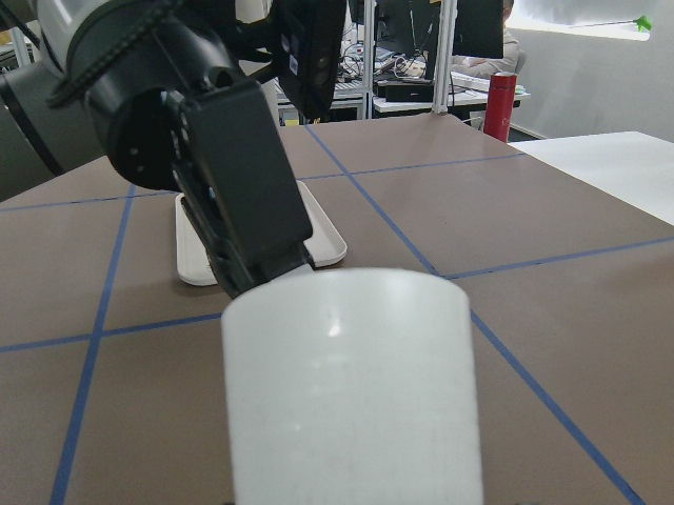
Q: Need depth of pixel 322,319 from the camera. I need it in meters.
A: 0.122 meters
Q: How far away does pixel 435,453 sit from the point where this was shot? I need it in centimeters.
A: 11.8 centimeters
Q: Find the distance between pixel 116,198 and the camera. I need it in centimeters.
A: 85.3 centimeters
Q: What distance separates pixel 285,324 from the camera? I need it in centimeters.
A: 12.4 centimeters
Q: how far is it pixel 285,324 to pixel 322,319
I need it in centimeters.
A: 1.0 centimeters
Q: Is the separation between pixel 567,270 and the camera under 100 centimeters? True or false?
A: true
